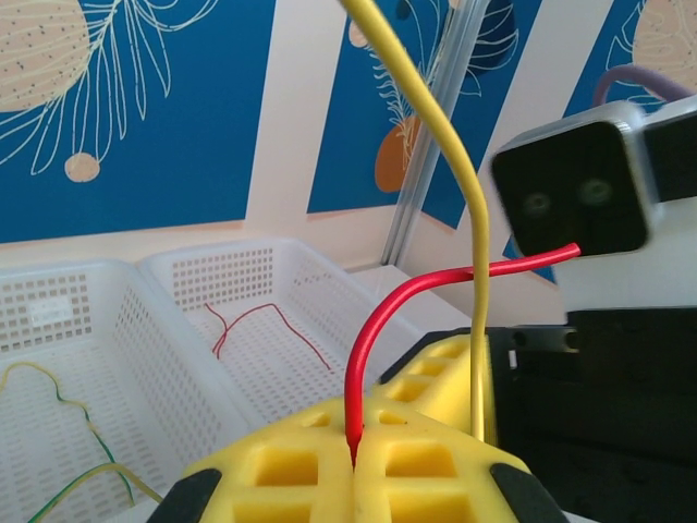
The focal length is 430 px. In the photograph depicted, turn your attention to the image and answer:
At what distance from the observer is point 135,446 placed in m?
0.429

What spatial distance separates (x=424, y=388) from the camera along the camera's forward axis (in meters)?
0.129

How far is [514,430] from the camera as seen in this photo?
0.491ft

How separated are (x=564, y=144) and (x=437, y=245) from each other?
0.807 m

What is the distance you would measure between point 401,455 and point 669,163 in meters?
0.104

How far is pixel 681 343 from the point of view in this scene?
120mm

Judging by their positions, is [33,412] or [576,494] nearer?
[576,494]

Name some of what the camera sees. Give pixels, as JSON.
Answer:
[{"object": "red wire", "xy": [376, 327]}, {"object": "yellow wire", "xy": [477, 222]}]

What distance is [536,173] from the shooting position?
0.423 ft

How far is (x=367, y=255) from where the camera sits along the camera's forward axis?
3.120 feet

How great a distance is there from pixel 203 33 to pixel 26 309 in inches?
15.06

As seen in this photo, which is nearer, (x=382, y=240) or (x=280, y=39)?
(x=280, y=39)

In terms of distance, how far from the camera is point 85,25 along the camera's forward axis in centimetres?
43.2

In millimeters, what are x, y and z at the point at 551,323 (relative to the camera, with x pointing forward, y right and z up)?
(763, 363, -111)

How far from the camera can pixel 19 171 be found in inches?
17.82

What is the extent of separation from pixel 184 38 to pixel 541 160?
505 mm

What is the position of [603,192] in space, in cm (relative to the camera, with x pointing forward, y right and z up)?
(12.0, 7.2, 1.9)

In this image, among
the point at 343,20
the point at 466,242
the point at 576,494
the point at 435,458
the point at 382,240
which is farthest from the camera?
the point at 382,240
